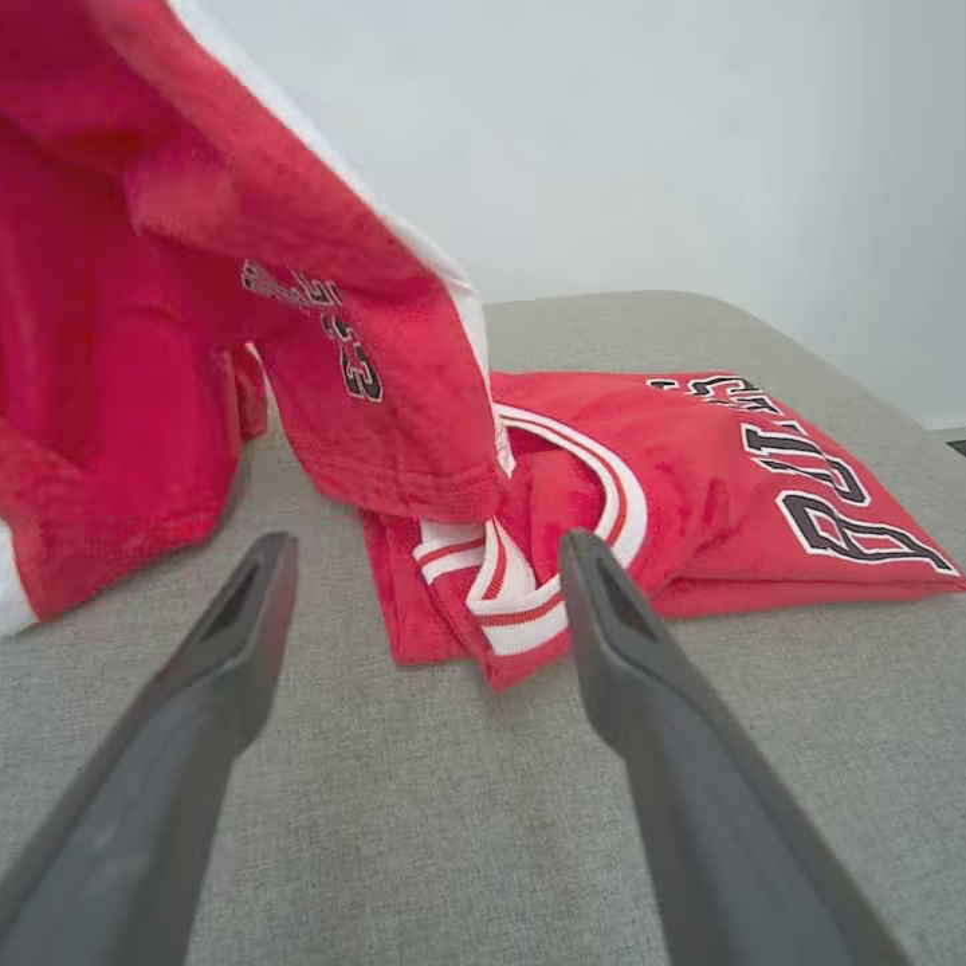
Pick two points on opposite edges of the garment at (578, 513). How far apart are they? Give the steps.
Physical size ~ 20.2 cm
Edge pixels: (371, 558), (851, 456)
Size in pixels = sqrt((851 - 371)**2 + (558 - 456)**2) = 491 px
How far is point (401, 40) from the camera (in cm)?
50.9
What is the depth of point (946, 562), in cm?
23.7
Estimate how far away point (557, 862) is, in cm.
17.4
